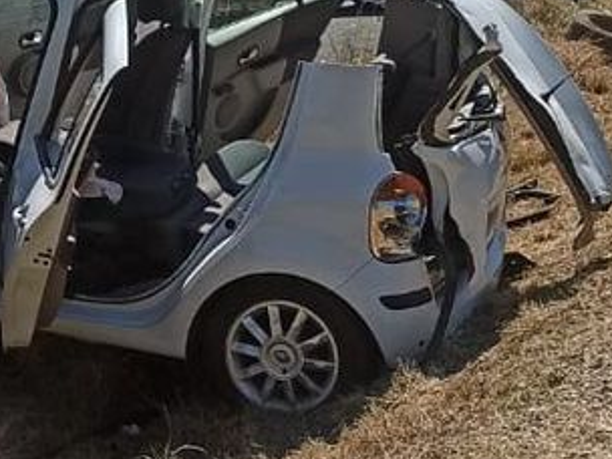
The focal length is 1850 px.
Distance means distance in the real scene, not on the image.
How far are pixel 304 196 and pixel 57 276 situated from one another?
90cm

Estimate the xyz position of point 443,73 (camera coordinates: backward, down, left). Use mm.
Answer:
(-7312, -612, -538)

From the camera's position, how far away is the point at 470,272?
6782 mm

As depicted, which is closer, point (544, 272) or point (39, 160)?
point (39, 160)

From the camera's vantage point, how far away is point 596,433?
5.78m

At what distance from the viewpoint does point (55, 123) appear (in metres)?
6.32

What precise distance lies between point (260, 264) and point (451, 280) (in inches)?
28.5

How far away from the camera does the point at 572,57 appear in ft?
38.1

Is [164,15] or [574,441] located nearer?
[574,441]

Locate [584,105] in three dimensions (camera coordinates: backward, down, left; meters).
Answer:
(-7.63, -0.50, -1.13)

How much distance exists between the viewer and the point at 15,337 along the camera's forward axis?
6217mm

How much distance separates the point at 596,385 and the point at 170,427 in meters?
1.55

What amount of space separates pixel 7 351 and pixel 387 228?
1458mm

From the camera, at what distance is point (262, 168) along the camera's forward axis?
6470mm

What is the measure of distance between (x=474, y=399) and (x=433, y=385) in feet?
0.72

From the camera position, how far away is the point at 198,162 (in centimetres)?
695

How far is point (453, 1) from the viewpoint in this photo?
734 cm

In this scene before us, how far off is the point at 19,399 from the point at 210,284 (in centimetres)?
109

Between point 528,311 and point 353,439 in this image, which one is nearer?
point 353,439

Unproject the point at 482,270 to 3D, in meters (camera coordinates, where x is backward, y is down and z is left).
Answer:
(-6.86, 0.15, -0.64)

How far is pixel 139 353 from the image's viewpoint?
7.02 metres
